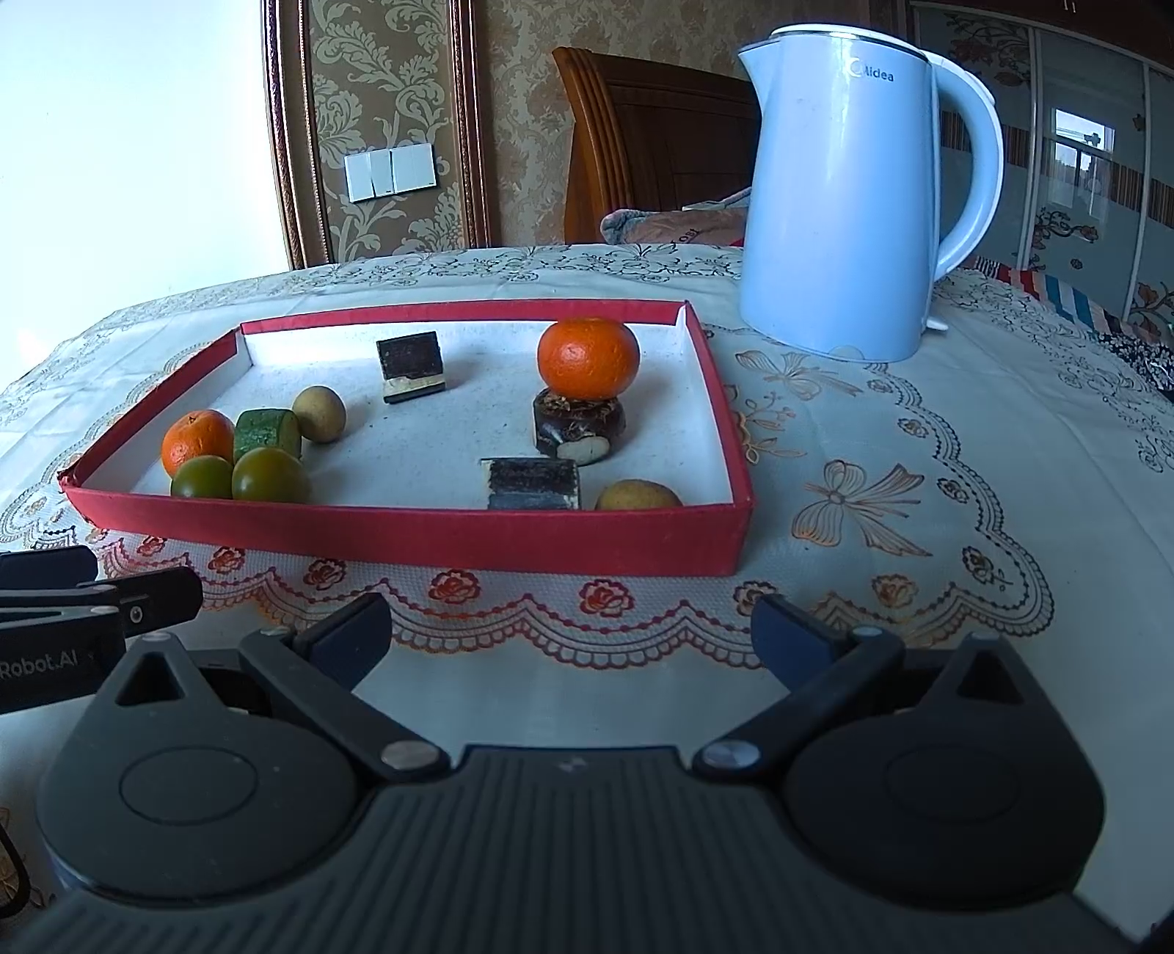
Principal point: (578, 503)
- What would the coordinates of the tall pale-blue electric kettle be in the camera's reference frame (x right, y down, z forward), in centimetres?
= (18.2, -13.7, 31.0)
